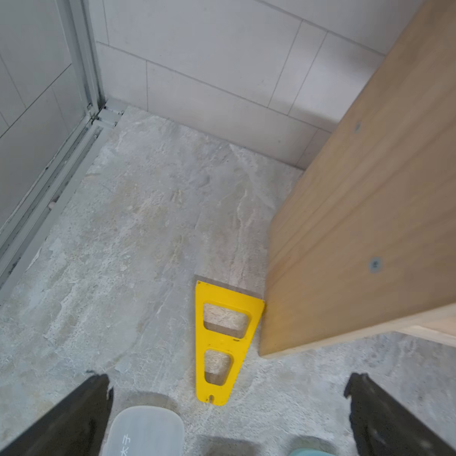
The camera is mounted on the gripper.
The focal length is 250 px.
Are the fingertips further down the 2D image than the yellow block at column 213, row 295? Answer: yes
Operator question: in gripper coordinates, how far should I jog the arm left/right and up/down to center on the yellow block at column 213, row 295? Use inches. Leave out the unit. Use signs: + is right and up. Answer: (-0.8, -4.8)
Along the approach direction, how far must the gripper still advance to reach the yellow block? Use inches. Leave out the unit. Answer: 8.0
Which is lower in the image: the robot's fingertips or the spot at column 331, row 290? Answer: the robot's fingertips
